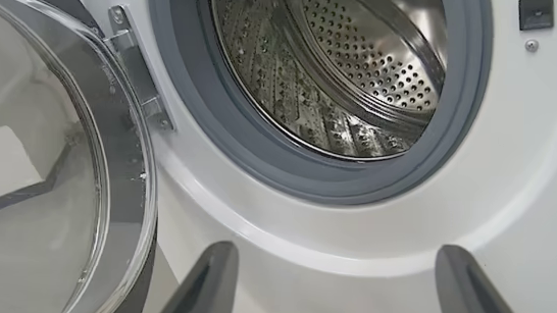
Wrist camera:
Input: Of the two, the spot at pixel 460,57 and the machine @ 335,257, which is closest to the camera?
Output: The spot at pixel 460,57
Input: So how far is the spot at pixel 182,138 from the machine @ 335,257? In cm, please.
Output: About 21.7 centimeters
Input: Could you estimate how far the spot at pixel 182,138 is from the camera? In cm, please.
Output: About 57.9 centimeters
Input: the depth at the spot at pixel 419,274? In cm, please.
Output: About 46.7 centimeters
